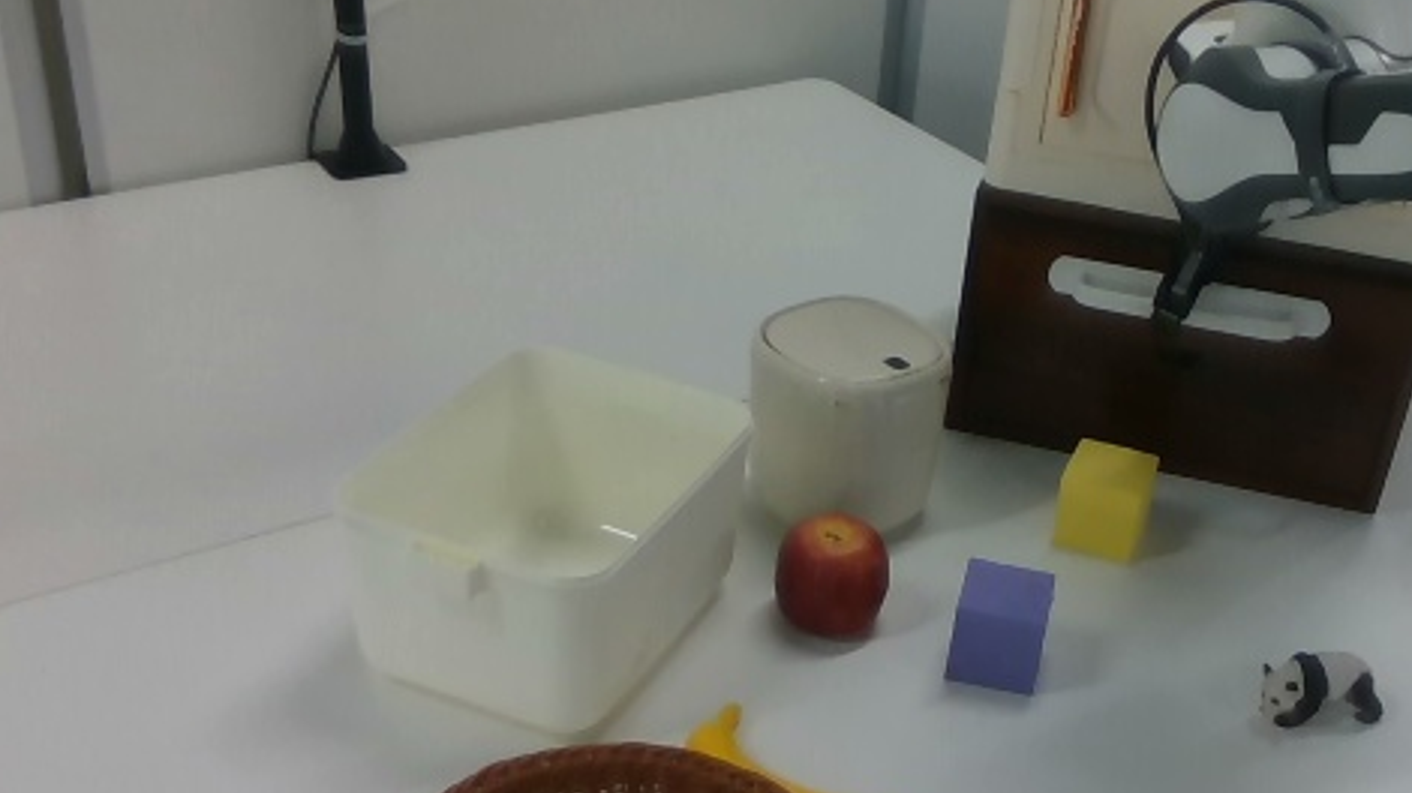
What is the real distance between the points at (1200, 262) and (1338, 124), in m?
0.317
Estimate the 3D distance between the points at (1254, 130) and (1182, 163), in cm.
5.7
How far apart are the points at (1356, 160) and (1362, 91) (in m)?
0.033
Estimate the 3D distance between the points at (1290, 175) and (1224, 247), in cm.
28.7
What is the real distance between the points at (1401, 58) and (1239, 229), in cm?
20.4
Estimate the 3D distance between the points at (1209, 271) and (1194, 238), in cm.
4.7
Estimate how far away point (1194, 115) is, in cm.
100.4
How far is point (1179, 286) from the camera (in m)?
1.227
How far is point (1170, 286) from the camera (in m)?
1.228
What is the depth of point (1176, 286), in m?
1.227
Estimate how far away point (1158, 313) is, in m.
1.322
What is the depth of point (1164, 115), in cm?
103.0
